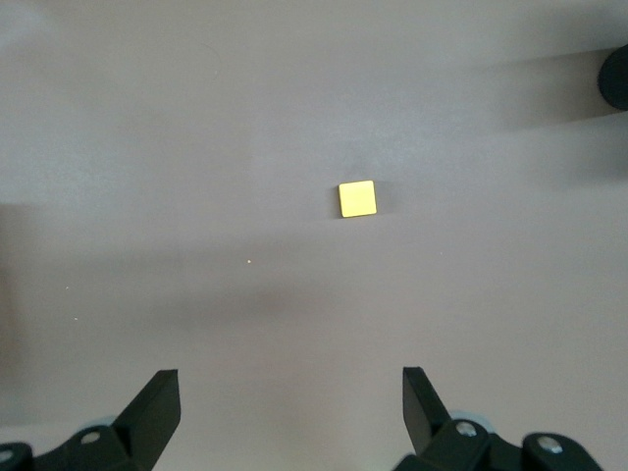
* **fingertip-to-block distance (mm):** 428
